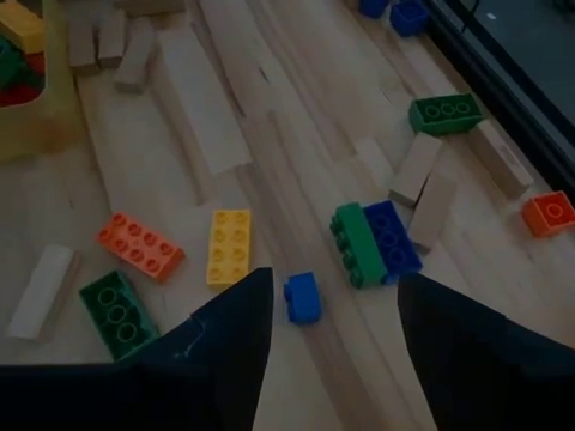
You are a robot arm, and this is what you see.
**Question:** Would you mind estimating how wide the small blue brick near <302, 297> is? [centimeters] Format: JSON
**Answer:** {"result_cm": 2.5}

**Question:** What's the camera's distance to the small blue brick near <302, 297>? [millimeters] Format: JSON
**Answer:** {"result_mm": 284}

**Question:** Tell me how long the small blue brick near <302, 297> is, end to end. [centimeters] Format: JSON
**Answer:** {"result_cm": 3.5}

